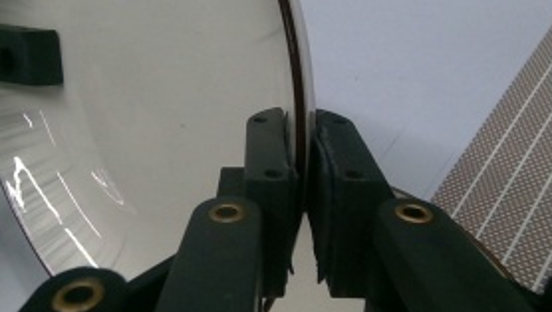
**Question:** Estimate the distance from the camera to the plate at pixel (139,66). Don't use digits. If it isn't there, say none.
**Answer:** sixteen centimetres

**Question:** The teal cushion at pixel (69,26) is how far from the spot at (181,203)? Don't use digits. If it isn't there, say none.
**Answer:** none

